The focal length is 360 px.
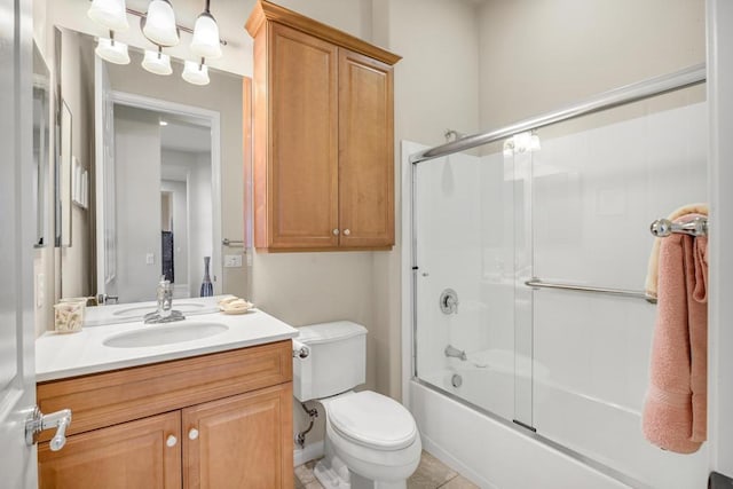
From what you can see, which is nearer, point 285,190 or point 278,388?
point 278,388

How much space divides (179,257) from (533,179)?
78.2 inches

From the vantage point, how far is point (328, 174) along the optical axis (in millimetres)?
1855

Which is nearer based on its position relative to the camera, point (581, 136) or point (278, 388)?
point (278, 388)

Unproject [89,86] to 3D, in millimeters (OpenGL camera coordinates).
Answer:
(-1161, 663, -1505)

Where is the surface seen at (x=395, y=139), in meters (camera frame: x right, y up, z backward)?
(0.18, 0.65, -2.23)

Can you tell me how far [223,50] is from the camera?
1792mm

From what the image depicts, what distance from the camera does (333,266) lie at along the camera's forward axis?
2.17 meters

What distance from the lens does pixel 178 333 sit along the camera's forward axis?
154 centimetres

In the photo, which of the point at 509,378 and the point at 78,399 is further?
the point at 509,378

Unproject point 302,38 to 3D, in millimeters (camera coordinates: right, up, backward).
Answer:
(-315, 1023, -1779)

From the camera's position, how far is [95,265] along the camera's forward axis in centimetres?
152

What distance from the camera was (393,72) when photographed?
7.09 ft

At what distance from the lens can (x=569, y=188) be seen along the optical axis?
207cm

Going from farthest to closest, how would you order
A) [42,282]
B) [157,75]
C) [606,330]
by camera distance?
[606,330], [157,75], [42,282]

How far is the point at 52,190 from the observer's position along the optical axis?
1.28 metres

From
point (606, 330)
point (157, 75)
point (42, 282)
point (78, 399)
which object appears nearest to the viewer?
point (78, 399)

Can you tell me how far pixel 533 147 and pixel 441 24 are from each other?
1.11m

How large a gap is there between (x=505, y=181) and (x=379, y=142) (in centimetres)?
82

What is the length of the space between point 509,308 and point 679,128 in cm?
123

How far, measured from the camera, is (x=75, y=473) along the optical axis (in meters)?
1.04

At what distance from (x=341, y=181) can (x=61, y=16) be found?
1310 millimetres

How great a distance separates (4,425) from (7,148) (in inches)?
16.0
